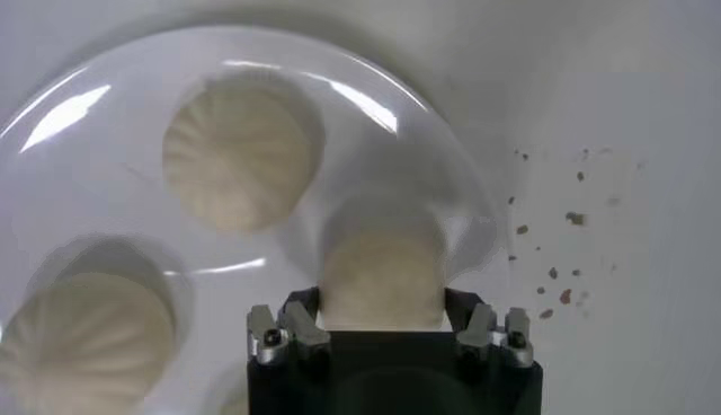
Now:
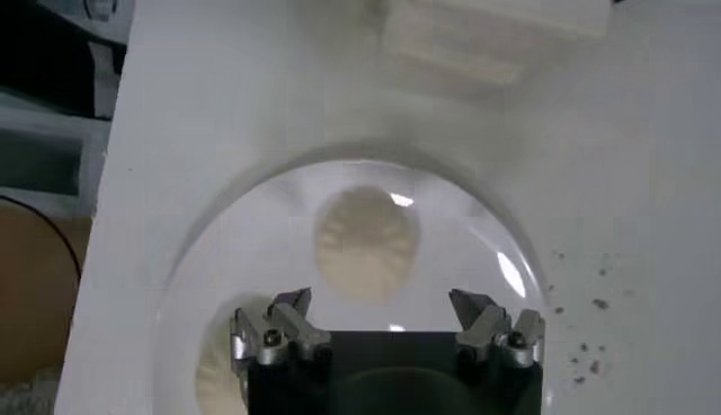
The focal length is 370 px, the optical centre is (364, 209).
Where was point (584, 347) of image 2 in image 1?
[551, 275]
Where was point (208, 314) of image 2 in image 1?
[30, 266]
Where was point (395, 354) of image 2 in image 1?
on the gripper
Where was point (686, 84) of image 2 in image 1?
out of view
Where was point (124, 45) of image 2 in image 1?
out of view
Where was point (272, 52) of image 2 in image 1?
out of view
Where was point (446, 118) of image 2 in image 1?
out of view
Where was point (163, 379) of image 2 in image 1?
out of view
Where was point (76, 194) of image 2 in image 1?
out of view
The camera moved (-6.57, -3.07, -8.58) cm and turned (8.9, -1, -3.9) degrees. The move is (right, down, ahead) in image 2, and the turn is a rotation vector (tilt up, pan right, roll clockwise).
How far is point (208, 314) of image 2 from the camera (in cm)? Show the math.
Match in image 1: (30, 266)
Lens distortion: small
Without the rotation = (30, 266) rotated by (-8.9, 1, 3.9) degrees = (26, 302)
Parallax in x = 26 - 208 = -182 px
Pixels from centre = 26 - 364 = -338 px
Depth = (focal length × move right - pixels from centre × move ahead) / parallax = (370 × (-6.57) - (-338) × (-8.58)) / (-182) = (-2430.9 - 2900.04) / (-182) = -5330.94 / (-182) = 29.3 cm
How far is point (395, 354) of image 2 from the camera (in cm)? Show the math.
Match in image 1: it moves with the camera, so can't triangulate
Depth ≈ 15.0 cm
